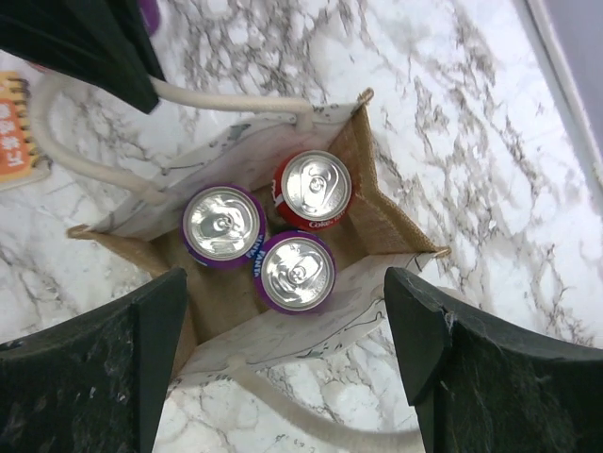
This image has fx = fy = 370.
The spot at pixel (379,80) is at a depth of 42.3 centimeters.
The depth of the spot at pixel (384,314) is 24.6 centimeters.
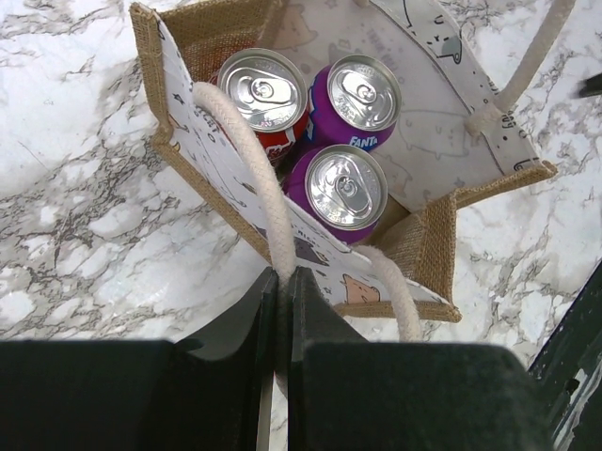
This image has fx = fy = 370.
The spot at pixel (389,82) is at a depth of 24.7 centimeters.
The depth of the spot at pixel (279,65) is 22.4 centimeters.
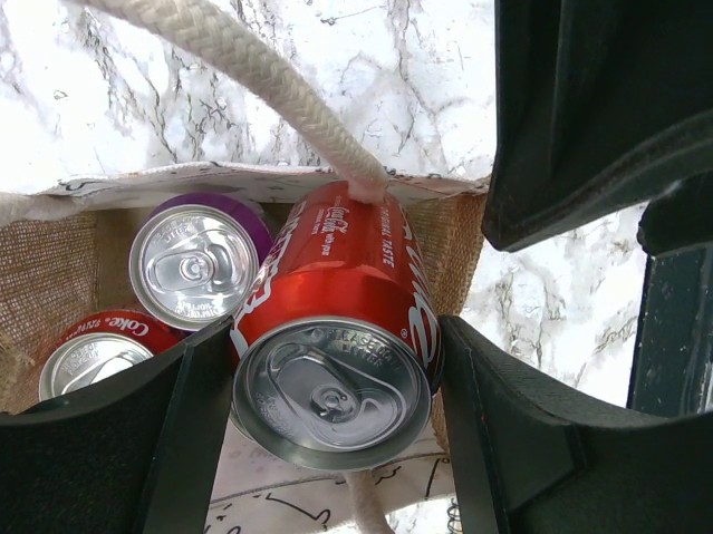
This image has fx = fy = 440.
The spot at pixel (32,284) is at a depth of 20.8 centimeters.
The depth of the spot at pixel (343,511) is 16.6 centimeters.
